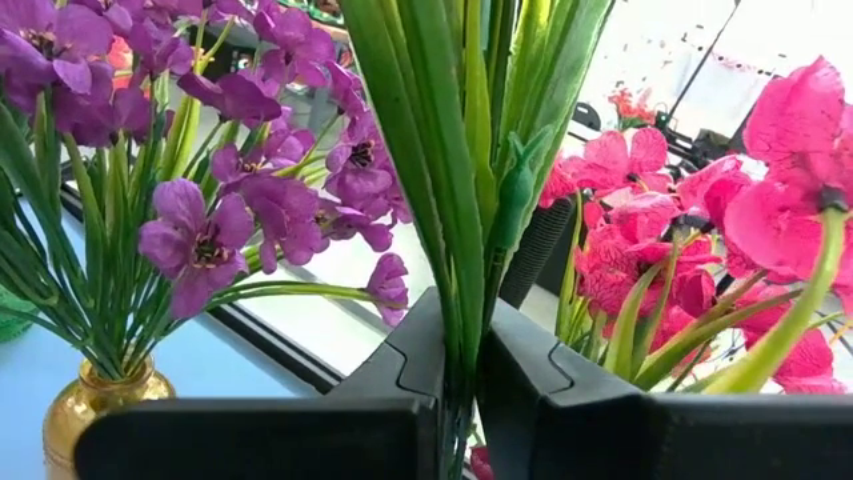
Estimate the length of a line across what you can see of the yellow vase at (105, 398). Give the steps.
Actual size ≈ 7.3 cm
Endpoints: (44, 450), (151, 360)
Size in pixels = √((151 − 44)² + (450 − 360)²) = 140 px
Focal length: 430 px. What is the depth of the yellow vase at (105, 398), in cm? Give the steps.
Distance = focal length × actual size / size in pixels = 430 × 7.3 / 140 = 22.4 cm
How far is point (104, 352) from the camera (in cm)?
21.2
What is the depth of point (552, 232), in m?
1.156
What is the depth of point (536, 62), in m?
0.080
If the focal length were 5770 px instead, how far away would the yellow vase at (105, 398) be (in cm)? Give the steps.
Distance = focal length × actual size / size in pixels = 5770 × 7.3 / 140 = 300.9 cm
